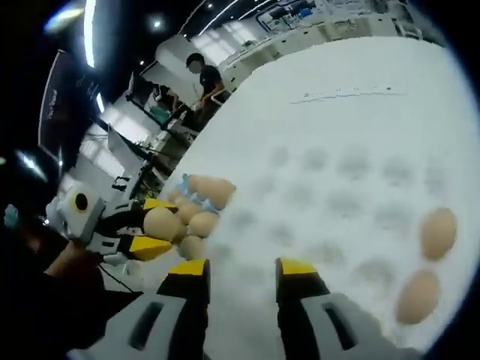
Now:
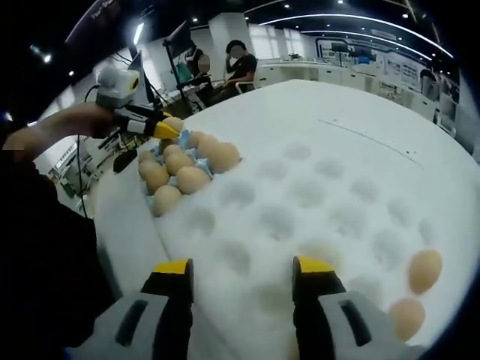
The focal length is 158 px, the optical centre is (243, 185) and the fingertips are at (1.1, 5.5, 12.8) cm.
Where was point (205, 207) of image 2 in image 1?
[221, 243]
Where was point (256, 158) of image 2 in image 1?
[246, 182]
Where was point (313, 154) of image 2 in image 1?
[294, 151]
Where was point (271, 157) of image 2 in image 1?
[259, 173]
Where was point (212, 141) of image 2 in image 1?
[207, 181]
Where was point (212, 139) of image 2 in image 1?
[206, 179]
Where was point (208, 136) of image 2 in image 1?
[202, 176]
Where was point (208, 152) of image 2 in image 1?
[207, 193]
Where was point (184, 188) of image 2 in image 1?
[200, 233]
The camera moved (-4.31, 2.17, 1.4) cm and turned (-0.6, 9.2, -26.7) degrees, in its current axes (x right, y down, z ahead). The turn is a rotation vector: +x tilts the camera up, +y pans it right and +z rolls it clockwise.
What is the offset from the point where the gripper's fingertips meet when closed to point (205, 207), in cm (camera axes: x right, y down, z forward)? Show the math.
Match in image 1: (221, 243)
Lens distortion: small
Without the rotation = (221, 243) rotated by (0.6, -9.2, 26.7) degrees = (170, 221)
Disparity in x = 170 − 205 = -35 px
Pixels from centre = 170 − 243 = -73 px
Depth = (focal length × move right − pixels from centre × move ahead) / disparity = (158 × (-4.31) − (-73) × 1.4) / (-35) = (-680.98 − (-102.2)) / (-35) = -578.78 / (-35) = 16.5 cm
Right of the camera = (x − centre x) × depth / focal length = (205 − 243) × 16.5 / 158 = -4.0 cm
Down from the camera = (y − centre y) × depth / focal length = (207 − 185) × 16.5 / 158 = 2.3 cm
From the fingertips = (right, down, depth) − fingertips = (-4.0, 2.3, 16.5) − (1.1, 5.5, 12.8) = (-5.1, -3.2, 3.7) cm
If I closed now, would that point be between the fingertips? no
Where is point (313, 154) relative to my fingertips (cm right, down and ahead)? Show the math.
Match in image 1: (294, 151)
Lens distortion: too large to triangulate
Depth ≈ 19.9 cm
Right of the camera ≈ 9.6 cm
Down from the camera ≈ -4.3 cm
From the fingertips = (right, down, depth) − fingertips = (9.6, -4.3, 19.9) − (1.1, 5.5, 12.8) = (8.5, -9.8, 7.1) cm
If I closed now, would that point be between the fingertips? no
